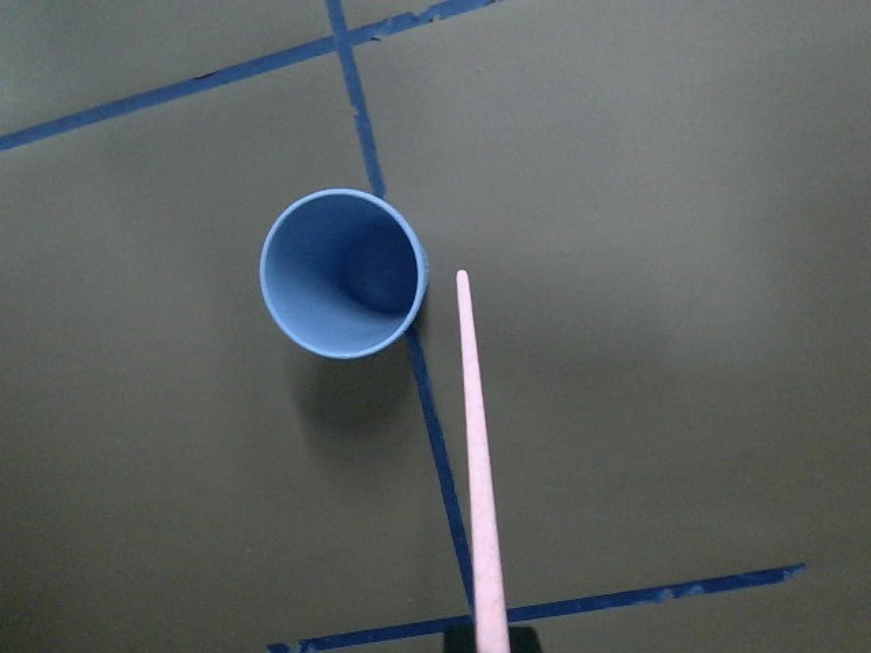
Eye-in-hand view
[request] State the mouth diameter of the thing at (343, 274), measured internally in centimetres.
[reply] 8 centimeters
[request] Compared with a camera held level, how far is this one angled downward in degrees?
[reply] 80°
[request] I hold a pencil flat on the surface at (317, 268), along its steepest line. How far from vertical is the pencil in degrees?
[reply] 8°
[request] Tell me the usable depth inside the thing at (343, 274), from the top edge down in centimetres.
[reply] 11 centimeters
